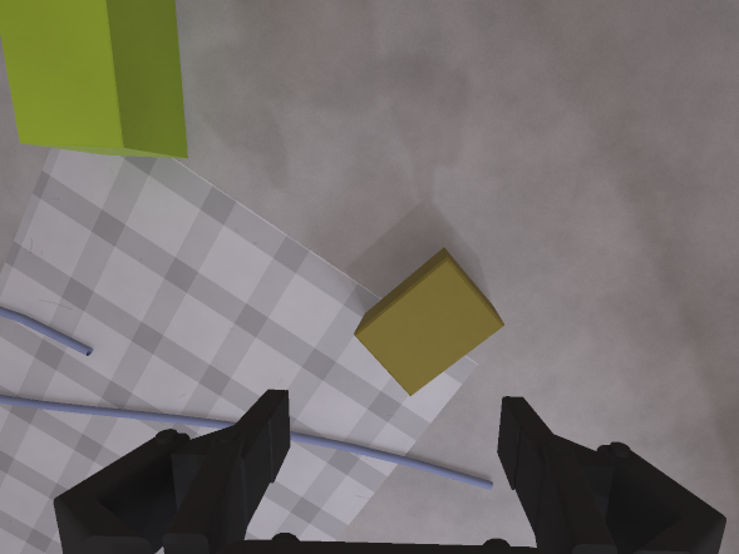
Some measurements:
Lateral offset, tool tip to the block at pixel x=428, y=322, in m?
Right 0.016 m.

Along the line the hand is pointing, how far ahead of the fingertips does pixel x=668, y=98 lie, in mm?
110 mm.

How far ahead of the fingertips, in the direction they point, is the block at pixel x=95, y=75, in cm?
7.5 cm.

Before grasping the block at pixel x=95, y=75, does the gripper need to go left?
Yep.

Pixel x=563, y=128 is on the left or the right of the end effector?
Right.

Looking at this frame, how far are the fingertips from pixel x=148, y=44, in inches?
8.5 in.

